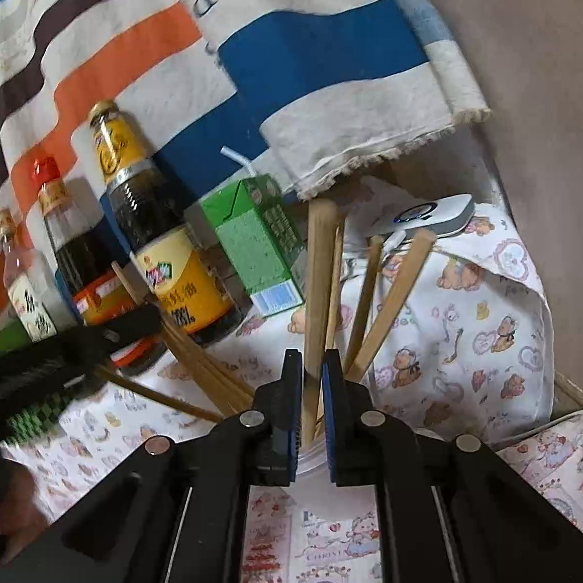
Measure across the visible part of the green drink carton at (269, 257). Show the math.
Actual size ≈ 10.6 cm
Edges: (233, 183), (294, 306)
Size in pixels = sqrt((294 - 233)^2 + (306 - 183)^2) = 137 px
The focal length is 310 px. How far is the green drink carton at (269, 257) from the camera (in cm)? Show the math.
Depth = focal length * actual size / size in pixels = 310 * 10.6 / 137 = 24.0 cm
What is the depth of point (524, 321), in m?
0.245
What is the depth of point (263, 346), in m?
0.236
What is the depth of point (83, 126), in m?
0.212
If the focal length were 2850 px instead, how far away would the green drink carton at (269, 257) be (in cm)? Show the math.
Depth = focal length * actual size / size in pixels = 2850 * 10.6 / 137 = 220.5 cm
